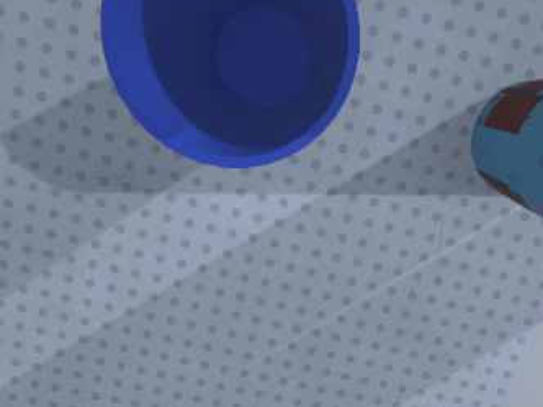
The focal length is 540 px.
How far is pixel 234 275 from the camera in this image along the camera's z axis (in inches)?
10.44

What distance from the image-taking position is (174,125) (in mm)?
161

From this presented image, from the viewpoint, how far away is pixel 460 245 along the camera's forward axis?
253 mm

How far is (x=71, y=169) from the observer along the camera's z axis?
26.0 centimetres

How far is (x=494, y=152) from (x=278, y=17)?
0.350 ft

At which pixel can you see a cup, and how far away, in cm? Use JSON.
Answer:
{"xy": [229, 30], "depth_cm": 23.7}

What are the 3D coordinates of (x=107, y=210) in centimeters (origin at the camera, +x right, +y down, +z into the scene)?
(-7.7, 0.4, 26.3)

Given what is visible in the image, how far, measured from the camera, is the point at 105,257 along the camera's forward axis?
26.8 centimetres

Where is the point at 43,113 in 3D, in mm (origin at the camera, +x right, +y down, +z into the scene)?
(-101, -39, 256)

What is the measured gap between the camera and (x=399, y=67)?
239 mm

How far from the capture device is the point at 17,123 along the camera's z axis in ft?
0.845

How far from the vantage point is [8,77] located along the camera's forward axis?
0.831 feet
